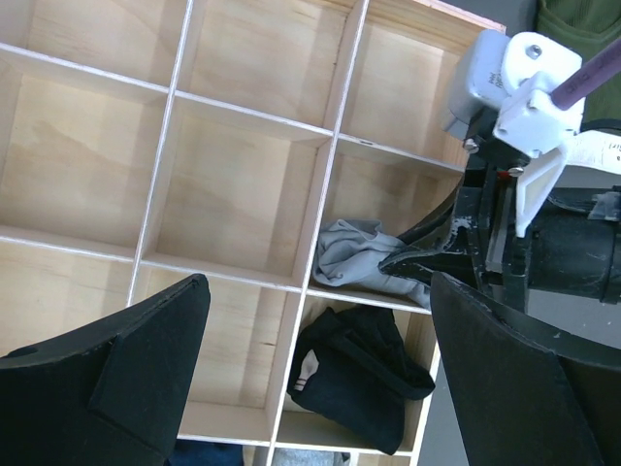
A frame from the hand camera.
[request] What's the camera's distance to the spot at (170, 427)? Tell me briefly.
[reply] 112 millimetres.
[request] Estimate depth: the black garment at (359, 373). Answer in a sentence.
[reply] The depth is 272 millimetres.
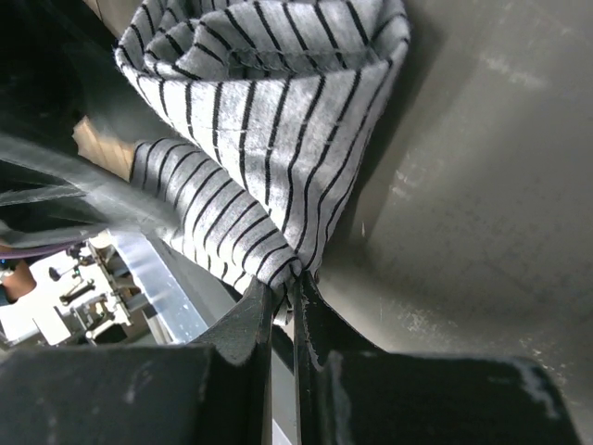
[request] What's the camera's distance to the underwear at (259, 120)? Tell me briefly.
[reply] 74 millimetres.
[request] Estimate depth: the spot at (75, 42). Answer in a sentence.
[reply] The depth is 140 millimetres.
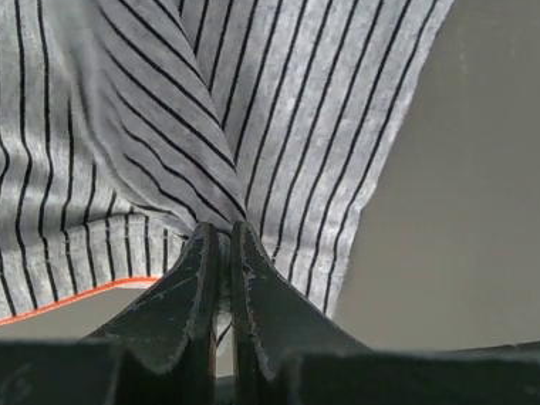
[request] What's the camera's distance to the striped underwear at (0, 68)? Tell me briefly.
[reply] 146 millimetres.
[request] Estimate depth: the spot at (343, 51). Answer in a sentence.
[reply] The depth is 161 millimetres.
